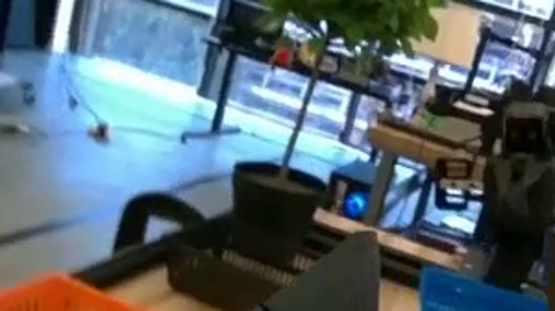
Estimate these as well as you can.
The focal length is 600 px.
Q: Can you tell how far point x=308, y=8 is from the camera in metres? No need to be exact.
A: 0.7 meters.
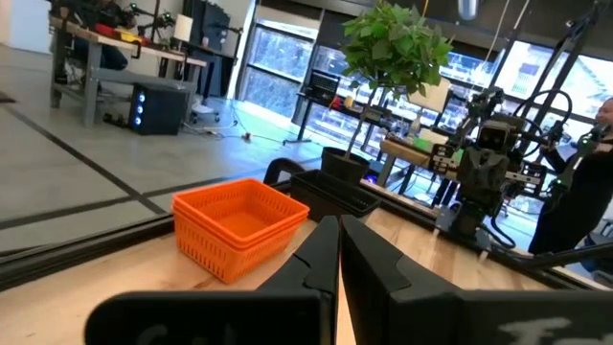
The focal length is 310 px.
Q: Can you tell how far point x=35, y=101 is from the camera in metres? No need to be exact.
A: 3.1 meters.
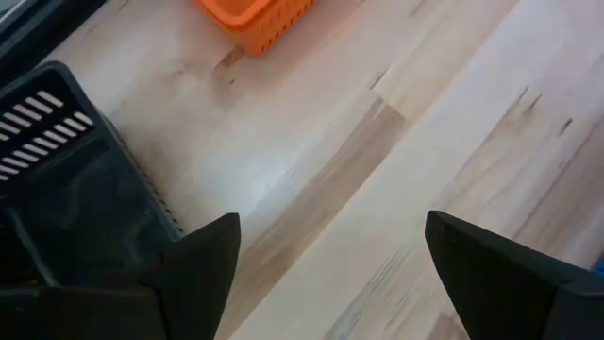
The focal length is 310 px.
Q: Can you tell how far point x=185, y=172 is from the camera in metres? No need to be exact.
A: 0.2 meters.
